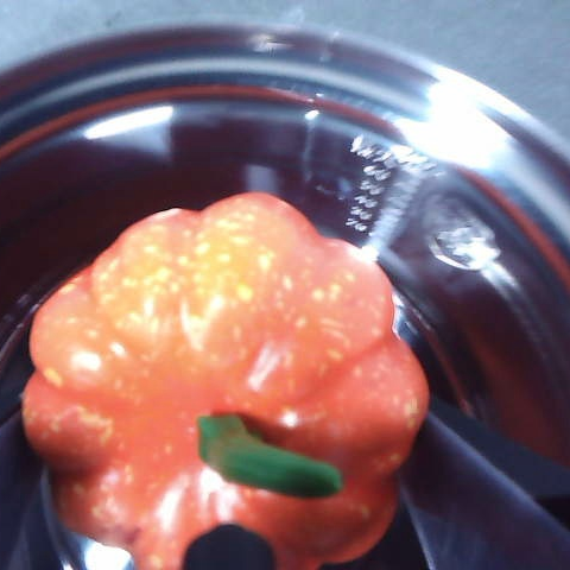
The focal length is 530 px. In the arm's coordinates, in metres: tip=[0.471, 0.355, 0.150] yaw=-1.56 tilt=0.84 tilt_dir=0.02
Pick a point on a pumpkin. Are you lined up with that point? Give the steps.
Pumpkin: pixel (222, 356)
Spot straight below the gripper: (219, 386)
Offset right in the picture ≈ 0.000 m
Offset up in the picture ≈ -0.009 m (measured in the arm's xy plane; from this camera angle, the point appears above the landing spot)
Picture right, in the arm's axes = (cos(yaw), sin(yaw)) = (cos(-1.56), sin(-1.56)) = (0.011, -1.000)
Picture up, in the arm's axes = (-sin(yaw), cos(yaw)) = (1.000, 0.011)
Move = offset right × picture right + offset up × picture up = 0.000 × (0.011, -1.000) + (-0.009) × (1.000, 0.011) = (-0.009, 0.000) m
New position = tip + move = (0.471, 0.355) + (-0.009, 0.000) = (0.462, 0.355) m
Distance to move = √((-0.009)² + 0.000²) = 0.009 m
Lined up (within 0.02 m)? 0.009 < 0.02, so yes
